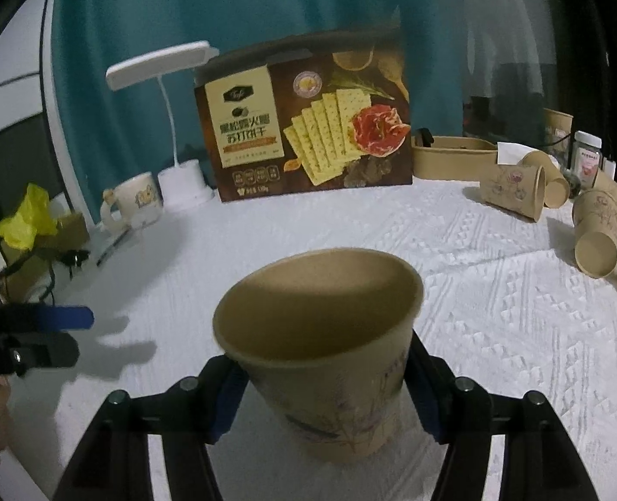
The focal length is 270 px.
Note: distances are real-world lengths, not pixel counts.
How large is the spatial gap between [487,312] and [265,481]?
18.8 cm

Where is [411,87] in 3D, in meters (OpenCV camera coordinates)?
(0.182, -0.300, 0.391)

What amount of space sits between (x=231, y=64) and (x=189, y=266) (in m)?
0.309

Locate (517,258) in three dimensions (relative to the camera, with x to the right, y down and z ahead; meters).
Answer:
(0.204, 0.006, 0.200)

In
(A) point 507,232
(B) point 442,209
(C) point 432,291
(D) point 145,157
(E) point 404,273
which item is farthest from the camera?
(D) point 145,157

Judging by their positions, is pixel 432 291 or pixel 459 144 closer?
pixel 432 291

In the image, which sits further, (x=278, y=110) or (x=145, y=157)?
(x=145, y=157)

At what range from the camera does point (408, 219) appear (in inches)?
11.84

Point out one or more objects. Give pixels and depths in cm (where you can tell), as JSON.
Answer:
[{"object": "cup", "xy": [321, 352]}, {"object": "white textured cloth", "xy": [516, 318], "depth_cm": 14.9}, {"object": "cracker box", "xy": [308, 119], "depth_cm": 36.3}]

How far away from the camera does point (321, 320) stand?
12.7 centimetres

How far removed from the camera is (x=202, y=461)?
4.5 centimetres

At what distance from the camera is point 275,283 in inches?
4.82

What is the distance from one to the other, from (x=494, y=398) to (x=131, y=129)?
749 mm

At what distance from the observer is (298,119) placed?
364 millimetres

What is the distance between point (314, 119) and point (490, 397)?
1.281 feet

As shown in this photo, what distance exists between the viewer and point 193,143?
0.526m

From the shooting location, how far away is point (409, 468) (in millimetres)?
92

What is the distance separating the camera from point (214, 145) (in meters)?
0.404
